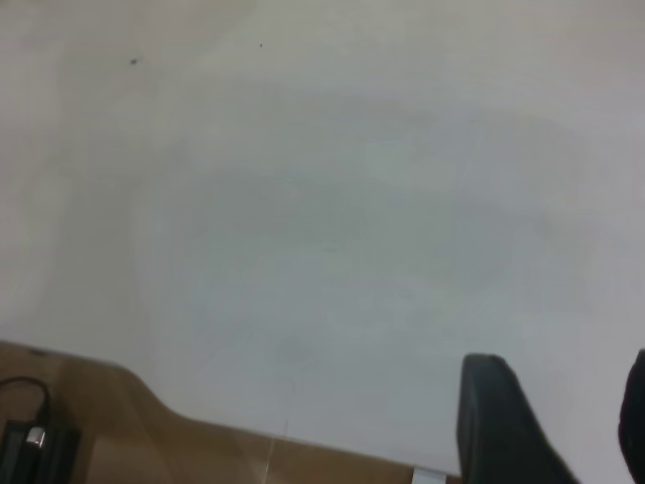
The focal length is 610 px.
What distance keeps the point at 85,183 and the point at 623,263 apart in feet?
1.318

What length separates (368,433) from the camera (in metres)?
0.400

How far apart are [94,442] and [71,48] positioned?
0.966 m

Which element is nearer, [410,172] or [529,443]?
[529,443]

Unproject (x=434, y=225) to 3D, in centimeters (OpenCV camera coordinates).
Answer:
(8.7, -1.6, 45.4)

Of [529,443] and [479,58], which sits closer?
[529,443]

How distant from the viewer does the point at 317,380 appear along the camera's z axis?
41.3 cm

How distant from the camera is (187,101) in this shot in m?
0.500

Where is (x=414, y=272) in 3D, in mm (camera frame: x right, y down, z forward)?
(70, 18, 440)

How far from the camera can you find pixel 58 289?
1.455 ft

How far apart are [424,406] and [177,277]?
19.4 centimetres

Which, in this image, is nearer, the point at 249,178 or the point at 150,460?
the point at 249,178

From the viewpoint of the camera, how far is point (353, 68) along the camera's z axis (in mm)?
509

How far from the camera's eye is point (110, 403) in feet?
4.208

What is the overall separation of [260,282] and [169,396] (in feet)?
0.323

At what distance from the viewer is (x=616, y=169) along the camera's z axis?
0.467 meters

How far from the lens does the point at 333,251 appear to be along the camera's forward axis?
0.448 m

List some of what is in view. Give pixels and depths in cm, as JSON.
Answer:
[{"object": "brown floor strip", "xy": [120, 422], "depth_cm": 126.6}]
